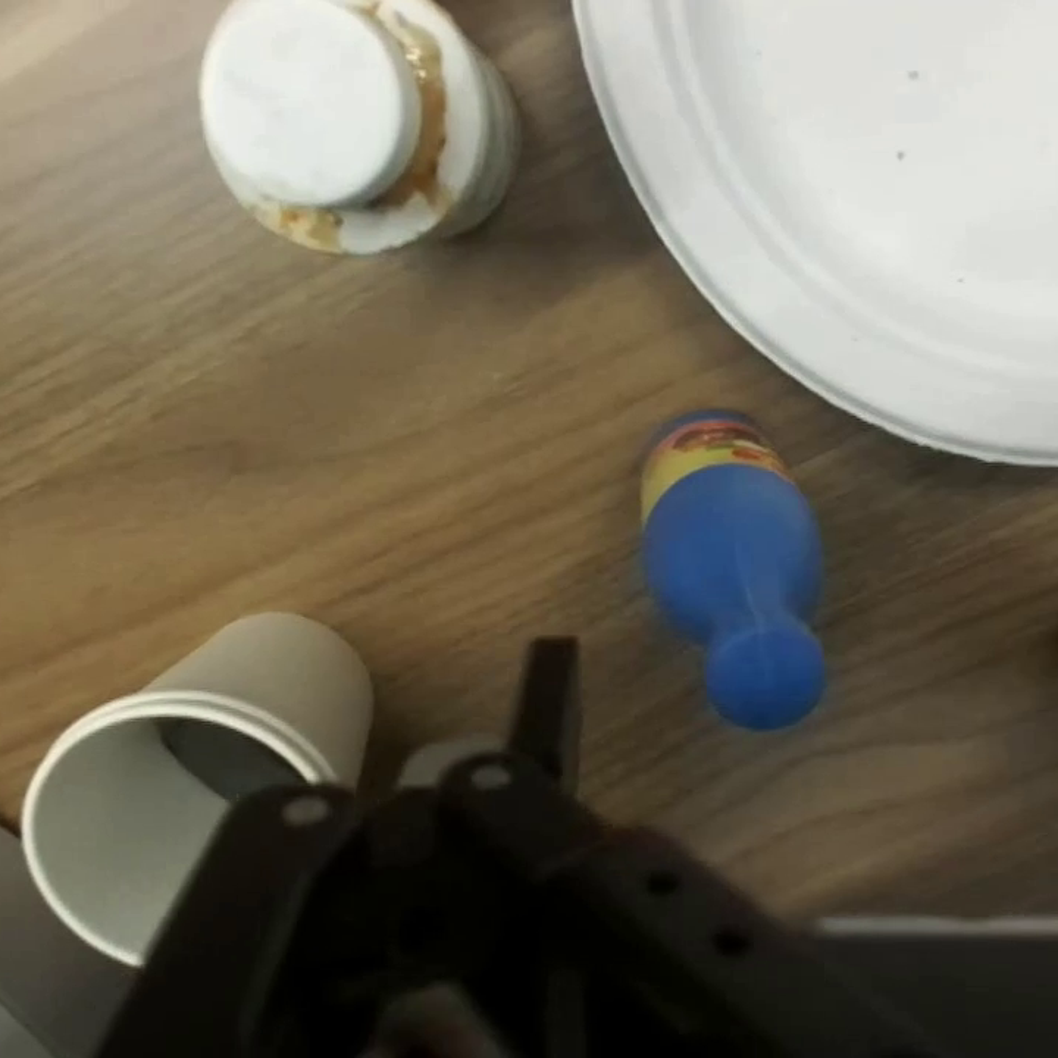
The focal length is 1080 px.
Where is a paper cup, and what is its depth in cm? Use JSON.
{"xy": [194, 779], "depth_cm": 25.8}
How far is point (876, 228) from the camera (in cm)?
23.6
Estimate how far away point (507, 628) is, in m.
0.27
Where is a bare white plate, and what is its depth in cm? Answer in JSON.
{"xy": [1019, 222], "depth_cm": 23.6}
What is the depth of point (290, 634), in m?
0.25
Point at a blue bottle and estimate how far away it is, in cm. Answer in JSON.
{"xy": [732, 559], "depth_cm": 17.0}
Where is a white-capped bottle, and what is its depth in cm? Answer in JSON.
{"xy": [357, 124], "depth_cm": 14.0}
